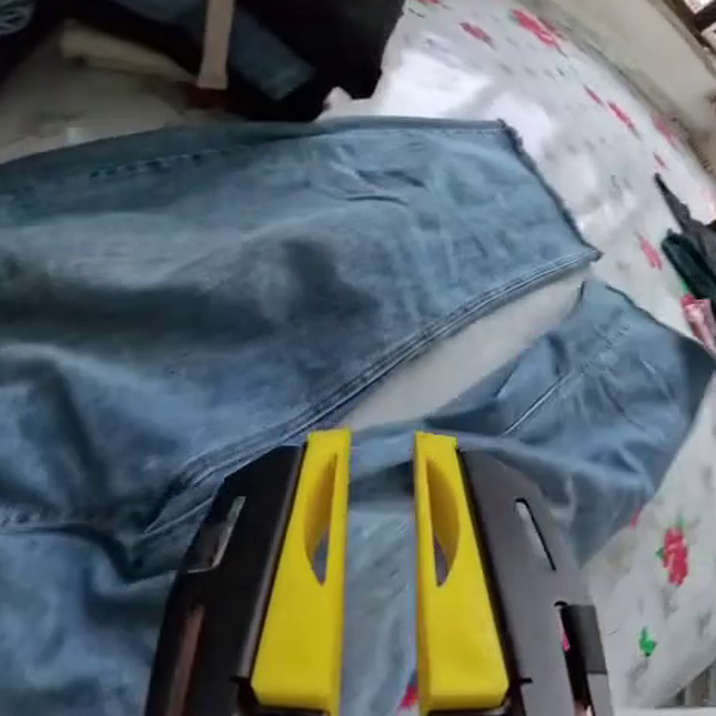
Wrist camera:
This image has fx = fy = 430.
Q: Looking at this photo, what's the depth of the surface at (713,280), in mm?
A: 997
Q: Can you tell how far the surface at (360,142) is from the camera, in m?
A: 0.620
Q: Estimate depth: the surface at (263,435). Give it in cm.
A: 38.5
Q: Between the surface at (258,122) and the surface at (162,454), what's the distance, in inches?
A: 17.9
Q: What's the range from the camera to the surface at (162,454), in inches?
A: 13.4
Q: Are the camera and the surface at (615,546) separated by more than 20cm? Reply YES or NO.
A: YES.
